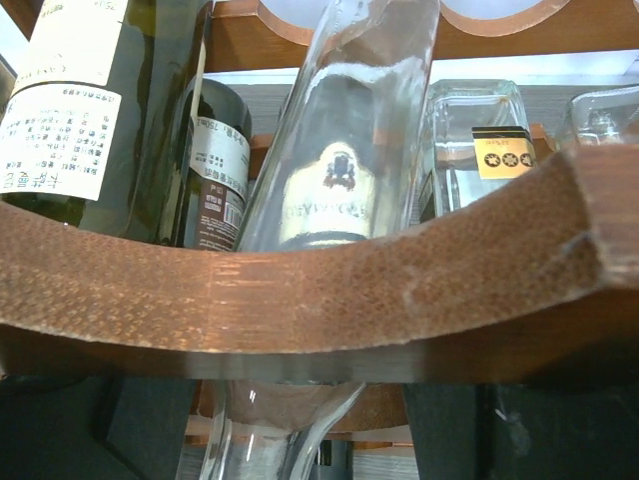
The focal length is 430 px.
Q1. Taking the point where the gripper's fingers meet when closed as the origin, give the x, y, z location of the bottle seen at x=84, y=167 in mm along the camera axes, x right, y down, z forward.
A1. (-74, -45, 1)

